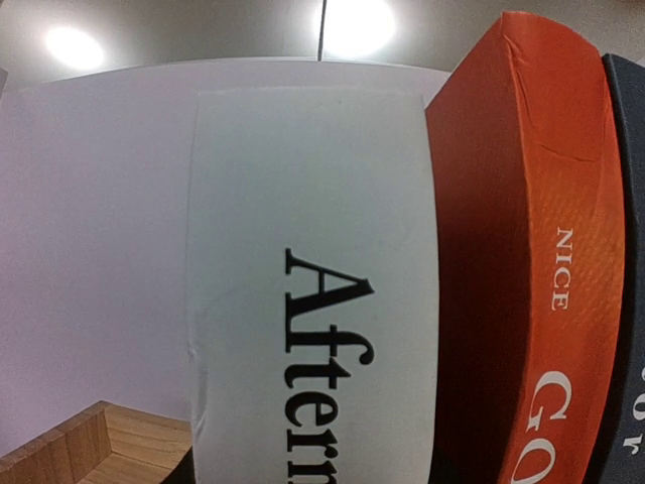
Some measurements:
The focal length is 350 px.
Operator: What margin of depth does point <136, 377> have over point <588, 416>?
Robot: Around 37.1 centimetres.
Operator: depth check: point <114, 351> vs point <436, 16>, which is farther
Robot: Point <436, 16>.
Operator: How far back from the lens is point <182, 73>?
Robot: Around 47.0 centimetres.
Operator: 87 centimetres: is point <133, 187> farther than that from the camera?
Robot: No.
Operator: What's the camera depth reading for point <579, 360>?
Robot: Around 6.5 centimetres.
